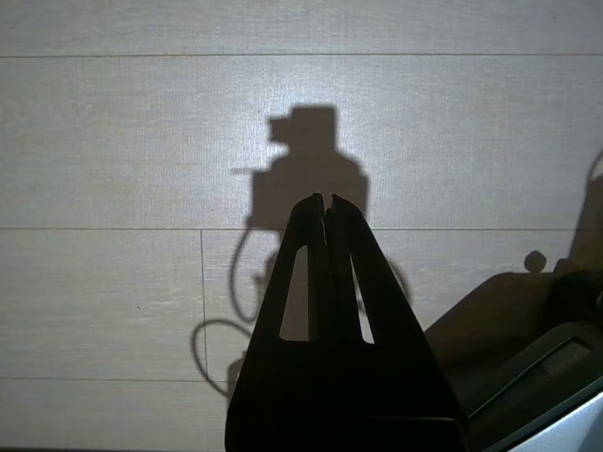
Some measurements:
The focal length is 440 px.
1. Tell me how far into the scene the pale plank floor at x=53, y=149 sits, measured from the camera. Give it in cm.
roughly 50.2 cm
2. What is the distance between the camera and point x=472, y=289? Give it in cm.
roughly 54.1 cm
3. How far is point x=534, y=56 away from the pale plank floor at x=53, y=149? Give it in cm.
roughly 55.3 cm
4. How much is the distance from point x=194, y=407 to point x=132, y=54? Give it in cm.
roughly 43.5 cm
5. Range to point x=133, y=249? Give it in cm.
roughly 52.4 cm
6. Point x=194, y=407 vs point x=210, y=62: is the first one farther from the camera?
yes
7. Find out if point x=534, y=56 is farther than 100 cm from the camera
no
